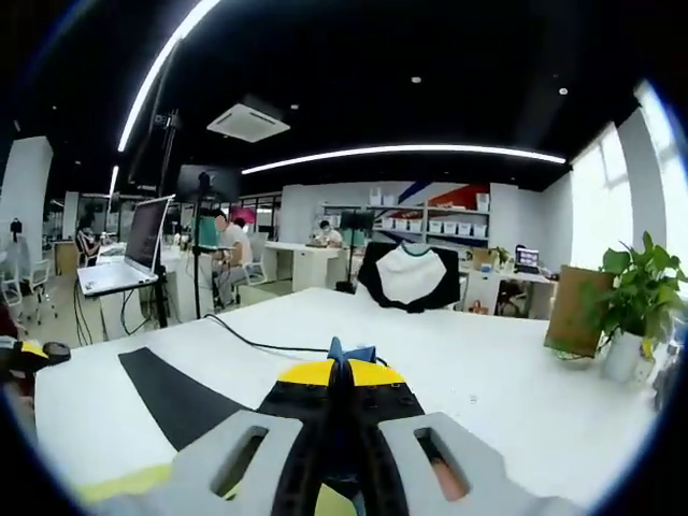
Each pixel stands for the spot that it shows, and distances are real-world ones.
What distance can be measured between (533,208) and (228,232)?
18.250 feet

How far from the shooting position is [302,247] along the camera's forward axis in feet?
12.237

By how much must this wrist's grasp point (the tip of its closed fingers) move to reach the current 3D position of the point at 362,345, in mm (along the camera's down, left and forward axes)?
(165, -42, 406)

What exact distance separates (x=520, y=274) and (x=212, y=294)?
348.2 cm

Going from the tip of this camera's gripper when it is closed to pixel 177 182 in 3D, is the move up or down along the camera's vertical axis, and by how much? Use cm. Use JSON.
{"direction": "up", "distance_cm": 72.5}

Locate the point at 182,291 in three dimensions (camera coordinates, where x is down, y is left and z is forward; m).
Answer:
(0.320, 1.465, 1.700)

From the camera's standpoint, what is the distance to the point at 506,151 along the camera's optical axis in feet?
8.132

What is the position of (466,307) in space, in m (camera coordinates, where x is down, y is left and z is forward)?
(0.612, -1.497, 2.385)

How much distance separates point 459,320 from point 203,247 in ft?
5.873

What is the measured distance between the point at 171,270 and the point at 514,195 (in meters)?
5.872

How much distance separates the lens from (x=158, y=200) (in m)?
0.539

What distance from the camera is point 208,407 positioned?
24.4 centimetres

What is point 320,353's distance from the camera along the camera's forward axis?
484 millimetres

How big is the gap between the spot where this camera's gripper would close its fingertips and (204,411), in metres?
0.298

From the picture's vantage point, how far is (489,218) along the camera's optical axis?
13.193 ft

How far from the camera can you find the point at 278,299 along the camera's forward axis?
0.869 m

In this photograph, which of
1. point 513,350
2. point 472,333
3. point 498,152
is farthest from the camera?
point 498,152

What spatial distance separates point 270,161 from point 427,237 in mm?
3796

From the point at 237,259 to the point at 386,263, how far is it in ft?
5.389

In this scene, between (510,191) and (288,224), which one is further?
(288,224)

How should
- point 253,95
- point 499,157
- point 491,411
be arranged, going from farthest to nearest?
point 499,157 > point 253,95 > point 491,411

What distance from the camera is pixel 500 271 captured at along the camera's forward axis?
90.26 inches

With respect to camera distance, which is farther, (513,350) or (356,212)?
(356,212)

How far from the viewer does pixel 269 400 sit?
62 millimetres

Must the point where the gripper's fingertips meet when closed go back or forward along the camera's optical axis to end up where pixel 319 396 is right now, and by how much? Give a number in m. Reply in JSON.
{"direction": "back", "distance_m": 0.059}

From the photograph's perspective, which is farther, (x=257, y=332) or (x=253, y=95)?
(x=253, y=95)

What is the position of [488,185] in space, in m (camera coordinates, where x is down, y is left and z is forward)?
(-1.596, -3.274, 4.095)
